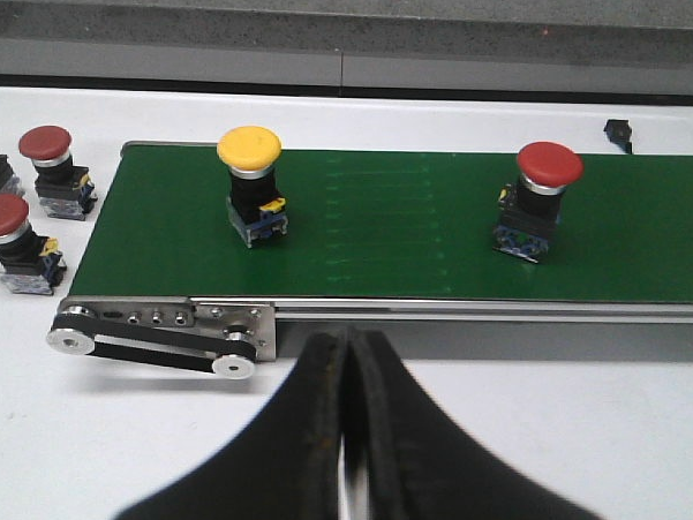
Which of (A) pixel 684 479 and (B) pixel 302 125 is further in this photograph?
(B) pixel 302 125

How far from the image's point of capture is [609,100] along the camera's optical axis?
62.9cm

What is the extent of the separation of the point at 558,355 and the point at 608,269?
0.249ft

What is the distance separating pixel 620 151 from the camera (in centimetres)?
57.5

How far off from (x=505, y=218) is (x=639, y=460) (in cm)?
17.5

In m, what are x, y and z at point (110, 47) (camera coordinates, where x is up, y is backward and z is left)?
(0.217, -0.576, 0.242)

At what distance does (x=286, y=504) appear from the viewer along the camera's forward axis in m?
0.061

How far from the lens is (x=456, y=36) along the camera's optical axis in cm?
56.2

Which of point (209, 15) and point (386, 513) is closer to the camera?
point (386, 513)

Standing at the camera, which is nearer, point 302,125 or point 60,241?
point 60,241

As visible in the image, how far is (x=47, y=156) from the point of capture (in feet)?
1.398

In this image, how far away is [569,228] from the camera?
402mm

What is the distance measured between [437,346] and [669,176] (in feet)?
0.744

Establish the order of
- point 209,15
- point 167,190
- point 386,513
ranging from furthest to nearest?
point 209,15 → point 167,190 → point 386,513

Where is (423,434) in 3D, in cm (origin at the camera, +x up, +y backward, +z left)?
(-2.4, -7.9, -1.1)

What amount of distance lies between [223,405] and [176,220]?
0.129 m

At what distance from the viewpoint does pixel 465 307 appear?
35.9 centimetres

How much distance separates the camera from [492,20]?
54.9 centimetres

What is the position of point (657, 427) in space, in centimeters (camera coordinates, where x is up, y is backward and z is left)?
(-11.0, -38.2, -20.6)

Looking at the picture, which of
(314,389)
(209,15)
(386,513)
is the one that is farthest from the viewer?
(209,15)

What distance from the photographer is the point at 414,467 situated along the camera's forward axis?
0.229 ft

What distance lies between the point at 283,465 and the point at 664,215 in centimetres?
42.4

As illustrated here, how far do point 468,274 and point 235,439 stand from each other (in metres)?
0.310
